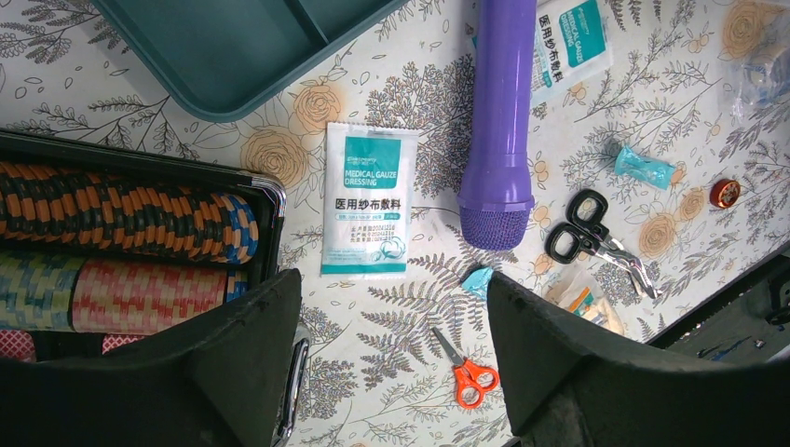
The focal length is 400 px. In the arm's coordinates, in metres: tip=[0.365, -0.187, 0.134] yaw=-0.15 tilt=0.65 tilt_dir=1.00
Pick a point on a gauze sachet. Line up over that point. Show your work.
Gauze sachet: pixel (371, 153)
Going straight down, the gripper lands at: (339, 207)
Offset right in the image ~ 0.021 m
Offset up in the image ~ 0.034 m
Image right, in the arm's axes = (cos(yaw), sin(yaw)) = (cos(-0.15), sin(-0.15)) = (0.989, -0.149)
Image up, in the arm's axes = (-sin(yaw), cos(yaw)) = (0.149, 0.989)
Move = offset right * image right + offset up * image up = 0.021 * (0.989, -0.149) + 0.034 * (0.149, 0.989) = (0.026, 0.030) m
New position = tip + move = (0.365, -0.187) + (0.026, 0.030) = (0.391, -0.157) m
Length of the move = sqrt(0.026**2 + 0.030**2) = 0.040 m
Lined up before moving (within 0.02 m)? 0.040 >= 0.02, so no
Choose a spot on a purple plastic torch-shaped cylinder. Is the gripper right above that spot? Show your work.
Purple plastic torch-shaped cylinder: pixel (495, 197)
Going straight down, the gripper lands at: (339, 207)
Offset right in the image ~ 0.088 m
Offset up in the image ~ 0.009 m
Image right, in the arm's axes = (cos(yaw), sin(yaw)) = (cos(-0.15), sin(-0.15)) = (0.989, -0.149)
Image up, in the arm's axes = (-sin(yaw), cos(yaw)) = (0.149, 0.989)
Move = offset right * image right + offset up * image up = 0.088 * (0.989, -0.149) + 0.009 * (0.149, 0.989) = (0.088, -0.004) m
New position = tip + move = (0.365, -0.187) + (0.088, -0.004) = (0.453, -0.191) m
Length of the move = sqrt(0.088**2 + (-0.004)**2) = 0.088 m
Lined up (within 0.02 m)? 0.088 >= 0.02, so no
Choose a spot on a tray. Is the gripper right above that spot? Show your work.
Tray: pixel (225, 51)
Going straight down, the gripper lands at: (339, 207)
Offset right in the image ~ -0.058 m
Offset up in the image ~ 0.090 m
Image right, in the arm's axes = (cos(yaw), sin(yaw)) = (cos(-0.15), sin(-0.15)) = (0.989, -0.149)
Image up, in the arm's axes = (-sin(yaw), cos(yaw)) = (0.149, 0.989)
Move = offset right * image right + offset up * image up = -0.058 * (0.989, -0.149) + 0.090 * (0.149, 0.989) = (-0.044, 0.098) m
New position = tip + move = (0.365, -0.187) + (-0.044, 0.098) = (0.321, -0.089) m
Length of the move = sqrt((-0.044)**2 + 0.098**2) = 0.107 m
Lined up (within 0.02 m)? 0.107 >= 0.02, so no
